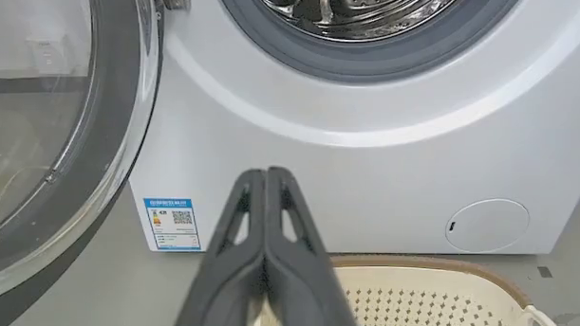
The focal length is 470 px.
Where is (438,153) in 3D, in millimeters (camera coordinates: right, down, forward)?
(183, -11, 581)

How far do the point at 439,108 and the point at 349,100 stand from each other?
108mm

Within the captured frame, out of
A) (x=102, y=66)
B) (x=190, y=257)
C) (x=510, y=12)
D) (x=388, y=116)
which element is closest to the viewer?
(x=102, y=66)

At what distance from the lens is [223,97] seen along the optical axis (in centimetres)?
54.5

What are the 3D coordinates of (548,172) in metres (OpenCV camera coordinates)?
(0.330, 0.012, 0.598)

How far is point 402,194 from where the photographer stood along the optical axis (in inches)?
24.68

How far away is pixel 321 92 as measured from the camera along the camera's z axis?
1.806 ft

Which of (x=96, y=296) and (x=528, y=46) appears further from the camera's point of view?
(x=96, y=296)

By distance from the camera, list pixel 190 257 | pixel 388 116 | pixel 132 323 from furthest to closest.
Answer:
pixel 190 257, pixel 132 323, pixel 388 116

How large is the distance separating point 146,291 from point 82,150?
0.384 metres

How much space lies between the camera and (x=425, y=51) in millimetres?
518

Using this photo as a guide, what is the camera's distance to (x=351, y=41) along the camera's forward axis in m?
0.529

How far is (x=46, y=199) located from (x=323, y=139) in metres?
0.325

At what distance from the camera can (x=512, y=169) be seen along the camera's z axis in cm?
59.6

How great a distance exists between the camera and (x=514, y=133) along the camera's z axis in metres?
0.560

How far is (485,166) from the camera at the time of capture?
594 mm

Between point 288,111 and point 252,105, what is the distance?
0.045m

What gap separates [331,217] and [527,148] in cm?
26.6

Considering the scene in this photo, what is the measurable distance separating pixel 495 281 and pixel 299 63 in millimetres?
329

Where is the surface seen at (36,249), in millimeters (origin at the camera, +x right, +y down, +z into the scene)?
(-165, 57, 296)

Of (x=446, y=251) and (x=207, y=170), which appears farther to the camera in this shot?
(x=446, y=251)

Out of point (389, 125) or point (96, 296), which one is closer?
point (389, 125)

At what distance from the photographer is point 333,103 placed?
1.836 feet
